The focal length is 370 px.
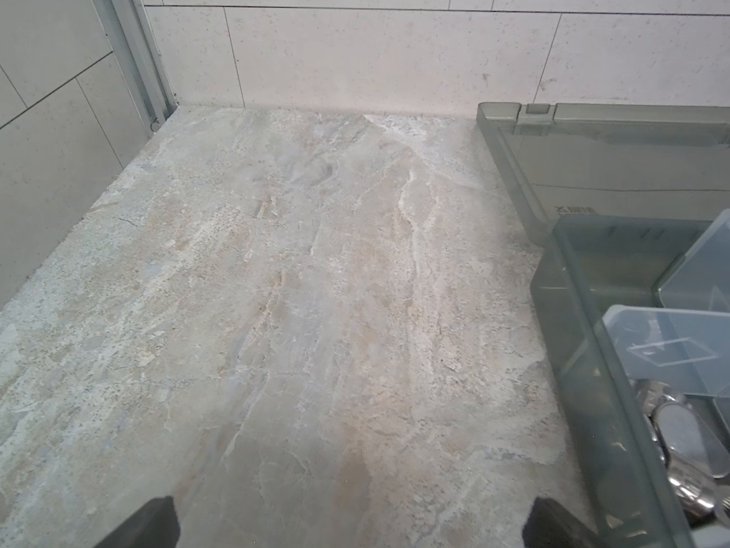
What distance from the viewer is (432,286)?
23.1 centimetres

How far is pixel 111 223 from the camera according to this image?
0.896 feet

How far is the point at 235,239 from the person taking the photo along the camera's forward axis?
261 millimetres

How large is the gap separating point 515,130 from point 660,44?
0.141m

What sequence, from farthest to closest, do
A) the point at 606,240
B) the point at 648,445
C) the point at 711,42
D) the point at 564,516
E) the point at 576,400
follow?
the point at 711,42
the point at 606,240
the point at 576,400
the point at 648,445
the point at 564,516

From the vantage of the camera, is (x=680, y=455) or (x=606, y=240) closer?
(x=680, y=455)

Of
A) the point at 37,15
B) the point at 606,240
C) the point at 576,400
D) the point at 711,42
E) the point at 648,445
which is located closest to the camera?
the point at 648,445

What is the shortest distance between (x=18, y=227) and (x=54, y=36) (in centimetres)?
15.5

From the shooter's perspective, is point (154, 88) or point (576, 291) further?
point (154, 88)

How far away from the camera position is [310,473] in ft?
0.517

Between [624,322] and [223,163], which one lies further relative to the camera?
[223,163]

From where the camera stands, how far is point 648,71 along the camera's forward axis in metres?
0.375

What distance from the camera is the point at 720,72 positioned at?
370 millimetres

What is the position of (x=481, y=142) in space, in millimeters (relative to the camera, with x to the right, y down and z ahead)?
(104, -109, 352)

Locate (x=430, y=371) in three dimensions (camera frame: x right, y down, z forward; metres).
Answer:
(0.033, 0.049, 0.192)

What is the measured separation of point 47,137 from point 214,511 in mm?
322

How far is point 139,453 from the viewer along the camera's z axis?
0.162 meters

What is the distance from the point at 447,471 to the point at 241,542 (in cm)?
8.9

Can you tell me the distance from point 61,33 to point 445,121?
34.4 cm

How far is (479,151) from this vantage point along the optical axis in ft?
1.124

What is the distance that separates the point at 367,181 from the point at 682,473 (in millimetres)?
249

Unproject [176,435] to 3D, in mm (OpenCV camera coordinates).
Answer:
(-89, 72, 167)

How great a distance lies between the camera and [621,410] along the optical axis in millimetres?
141
